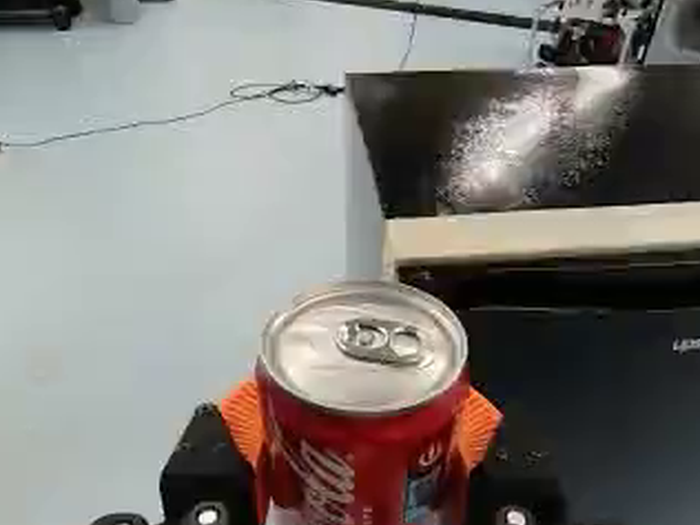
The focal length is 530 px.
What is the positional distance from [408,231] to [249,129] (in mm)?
2269

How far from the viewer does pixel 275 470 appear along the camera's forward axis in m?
0.141

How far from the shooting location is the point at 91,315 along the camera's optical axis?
1488mm

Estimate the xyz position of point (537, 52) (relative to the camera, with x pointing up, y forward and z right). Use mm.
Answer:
(1195, 3092, 1076)

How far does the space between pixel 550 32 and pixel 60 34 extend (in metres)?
3.232

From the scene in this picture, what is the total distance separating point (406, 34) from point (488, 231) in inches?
151.11

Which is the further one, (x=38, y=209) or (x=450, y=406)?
(x=38, y=209)

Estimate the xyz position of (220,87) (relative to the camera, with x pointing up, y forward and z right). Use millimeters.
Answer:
(941, 2988, -704)

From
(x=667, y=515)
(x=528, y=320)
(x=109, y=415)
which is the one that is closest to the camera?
(x=528, y=320)

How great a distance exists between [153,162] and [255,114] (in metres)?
0.642

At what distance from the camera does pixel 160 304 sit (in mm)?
1529

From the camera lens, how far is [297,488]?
0.138 meters

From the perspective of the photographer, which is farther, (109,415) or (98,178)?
(98,178)

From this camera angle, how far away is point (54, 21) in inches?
152.50

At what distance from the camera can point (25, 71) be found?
3.158m

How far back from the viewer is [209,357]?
53.50 inches

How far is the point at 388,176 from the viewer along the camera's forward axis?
47.4cm

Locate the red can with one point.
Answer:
[362,495]
